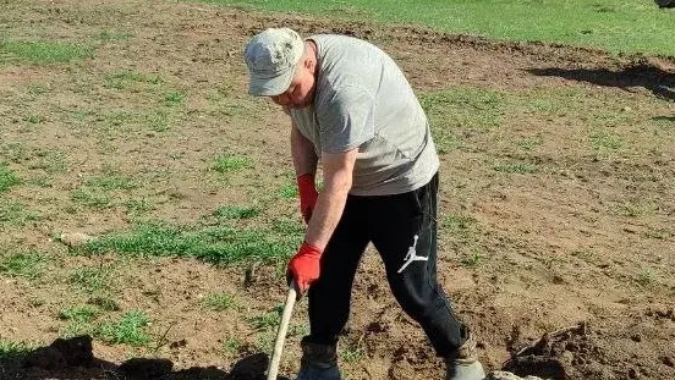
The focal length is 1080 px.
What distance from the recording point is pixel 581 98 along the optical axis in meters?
12.3

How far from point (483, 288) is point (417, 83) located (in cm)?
727

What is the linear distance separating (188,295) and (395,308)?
1135 mm

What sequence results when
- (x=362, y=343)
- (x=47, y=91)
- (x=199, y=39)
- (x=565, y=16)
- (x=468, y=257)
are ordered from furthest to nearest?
(x=565, y=16) → (x=199, y=39) → (x=47, y=91) → (x=468, y=257) → (x=362, y=343)

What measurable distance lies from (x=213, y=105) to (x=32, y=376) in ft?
21.7

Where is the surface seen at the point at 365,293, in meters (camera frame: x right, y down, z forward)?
(0.15, 0.57, 5.89)

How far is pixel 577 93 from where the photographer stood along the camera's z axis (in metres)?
12.6

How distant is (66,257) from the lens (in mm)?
6424

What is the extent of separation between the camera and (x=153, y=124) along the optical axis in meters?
10.2

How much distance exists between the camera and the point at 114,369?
493 cm

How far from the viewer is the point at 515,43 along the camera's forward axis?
16829 millimetres

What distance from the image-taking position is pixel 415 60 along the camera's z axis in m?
14.7

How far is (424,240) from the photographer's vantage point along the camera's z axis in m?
4.48

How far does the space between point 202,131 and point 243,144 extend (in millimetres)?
702

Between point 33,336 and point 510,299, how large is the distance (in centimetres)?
249

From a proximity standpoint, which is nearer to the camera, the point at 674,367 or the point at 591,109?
the point at 674,367

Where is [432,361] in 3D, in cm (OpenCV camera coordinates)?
(45, 82, 513)

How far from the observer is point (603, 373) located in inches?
185

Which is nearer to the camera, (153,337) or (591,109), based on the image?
(153,337)

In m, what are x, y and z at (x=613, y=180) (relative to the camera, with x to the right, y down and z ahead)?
(2.17, -0.07, 8.60)

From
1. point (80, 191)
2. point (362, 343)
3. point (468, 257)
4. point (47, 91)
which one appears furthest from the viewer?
point (47, 91)

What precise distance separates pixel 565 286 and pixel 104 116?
576 centimetres

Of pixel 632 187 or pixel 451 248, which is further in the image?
pixel 632 187
